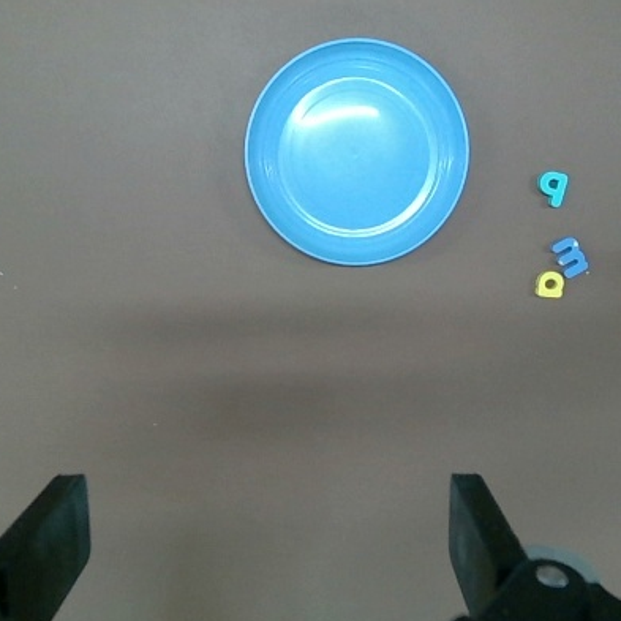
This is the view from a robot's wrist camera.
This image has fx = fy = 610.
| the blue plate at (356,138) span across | 197 millimetres |
